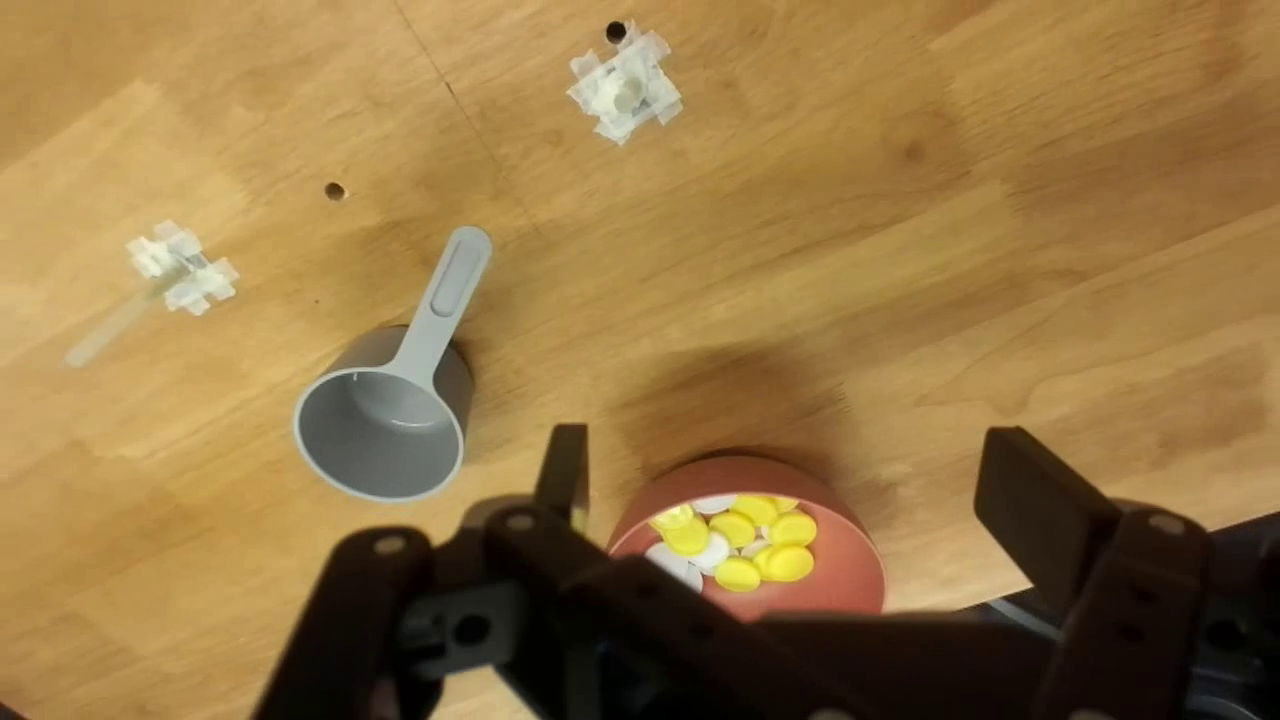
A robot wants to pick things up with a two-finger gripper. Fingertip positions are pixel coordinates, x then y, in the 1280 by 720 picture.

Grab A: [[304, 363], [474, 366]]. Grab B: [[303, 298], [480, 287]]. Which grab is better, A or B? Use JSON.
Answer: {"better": "A", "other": "off_balance"}

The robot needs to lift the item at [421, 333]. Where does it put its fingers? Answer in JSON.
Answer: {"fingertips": [[313, 361], [481, 410]]}

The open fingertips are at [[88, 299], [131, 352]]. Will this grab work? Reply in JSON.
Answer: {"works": true}

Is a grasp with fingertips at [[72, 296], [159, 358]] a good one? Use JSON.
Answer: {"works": true}

